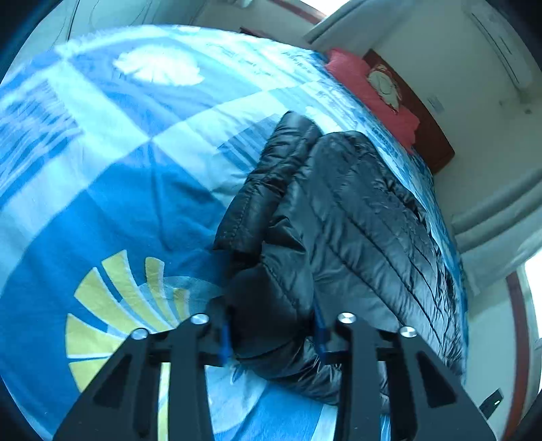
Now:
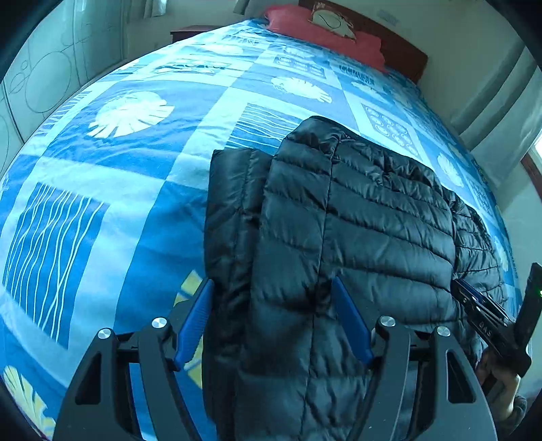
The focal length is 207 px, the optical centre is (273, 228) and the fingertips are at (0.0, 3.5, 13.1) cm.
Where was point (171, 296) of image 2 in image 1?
[85, 267]
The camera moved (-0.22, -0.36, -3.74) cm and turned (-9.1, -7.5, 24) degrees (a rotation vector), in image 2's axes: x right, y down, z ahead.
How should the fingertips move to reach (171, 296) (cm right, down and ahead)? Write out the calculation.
Same point in image 1: (85, 267)
Lens distortion: too large to triangulate
Depth: about 13.0 cm
Right of the camera: about -7.4 cm
Down from the camera: about 4.9 cm
Offset = (right, down, depth) - fingertips = (-7.4, 4.9, 13.0) - (0.0, 3.5, 13.1) = (-7.4, 1.4, -0.1) cm
Would closing now pinch that exact spot? no
